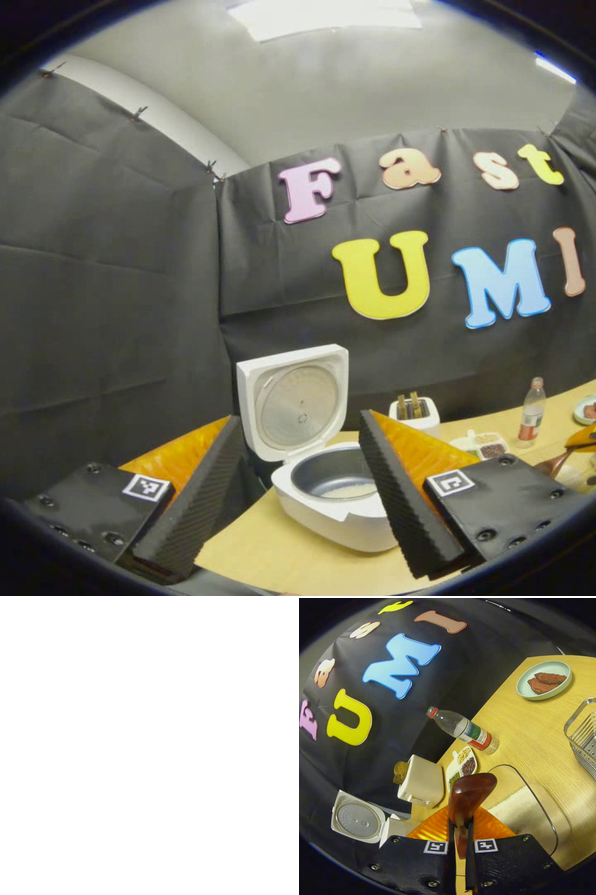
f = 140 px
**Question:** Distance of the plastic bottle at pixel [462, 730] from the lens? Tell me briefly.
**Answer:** 12.9 inches or so.

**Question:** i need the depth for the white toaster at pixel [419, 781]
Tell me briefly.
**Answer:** Somewhere near 18.5 inches.

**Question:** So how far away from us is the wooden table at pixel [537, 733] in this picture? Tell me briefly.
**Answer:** I'd estimate 10.7 inches.

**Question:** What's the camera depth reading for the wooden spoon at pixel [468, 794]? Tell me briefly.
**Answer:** 3.0 inches from the camera.

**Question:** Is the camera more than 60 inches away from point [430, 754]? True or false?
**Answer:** false

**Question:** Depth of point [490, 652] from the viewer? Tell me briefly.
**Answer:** Approximately 18.8 inches.

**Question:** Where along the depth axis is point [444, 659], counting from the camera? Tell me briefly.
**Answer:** Roughly 19.6 inches from the viewpoint.

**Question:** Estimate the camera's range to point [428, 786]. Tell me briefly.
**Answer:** About 18.8 inches.

